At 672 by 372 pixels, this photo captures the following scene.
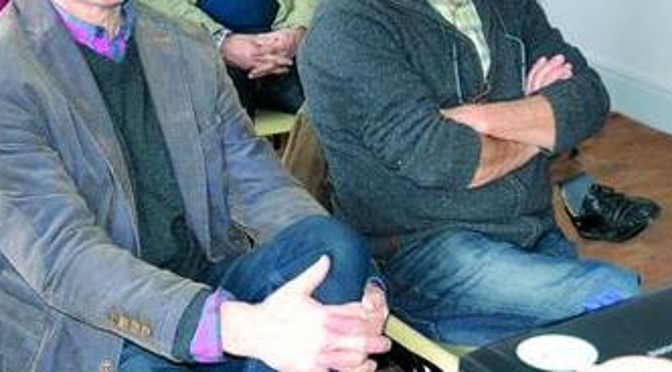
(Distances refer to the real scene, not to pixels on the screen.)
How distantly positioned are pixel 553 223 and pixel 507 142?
213mm

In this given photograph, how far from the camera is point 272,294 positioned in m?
1.73

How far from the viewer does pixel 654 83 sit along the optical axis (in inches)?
178

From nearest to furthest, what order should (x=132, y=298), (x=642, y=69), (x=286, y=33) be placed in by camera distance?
(x=132, y=298) → (x=286, y=33) → (x=642, y=69)

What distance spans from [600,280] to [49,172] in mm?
862

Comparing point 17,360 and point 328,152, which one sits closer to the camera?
point 17,360

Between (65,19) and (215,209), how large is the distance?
371mm

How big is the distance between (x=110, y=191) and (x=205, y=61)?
28 cm

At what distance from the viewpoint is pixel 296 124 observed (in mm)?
2541

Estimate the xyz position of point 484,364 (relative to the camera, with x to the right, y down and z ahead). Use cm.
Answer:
(15, 19, 140)

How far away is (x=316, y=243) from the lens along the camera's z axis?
5.70 feet

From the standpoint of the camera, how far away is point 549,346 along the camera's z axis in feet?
4.69

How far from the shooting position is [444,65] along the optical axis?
2.25 m

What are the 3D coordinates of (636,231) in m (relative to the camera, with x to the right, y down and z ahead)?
(0.81, 0.12, 3.69)

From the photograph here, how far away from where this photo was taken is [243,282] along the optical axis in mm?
1821

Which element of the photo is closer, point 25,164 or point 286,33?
point 25,164

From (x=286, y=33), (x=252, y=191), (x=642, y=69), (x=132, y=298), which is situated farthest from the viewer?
(x=642, y=69)

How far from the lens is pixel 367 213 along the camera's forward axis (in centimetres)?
226

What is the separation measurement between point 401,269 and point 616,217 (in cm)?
160

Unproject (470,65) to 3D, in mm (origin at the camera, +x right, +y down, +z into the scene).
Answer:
(230, -208, 2284)

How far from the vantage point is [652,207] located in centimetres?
381

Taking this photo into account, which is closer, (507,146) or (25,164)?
(25,164)

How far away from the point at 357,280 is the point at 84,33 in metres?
0.56
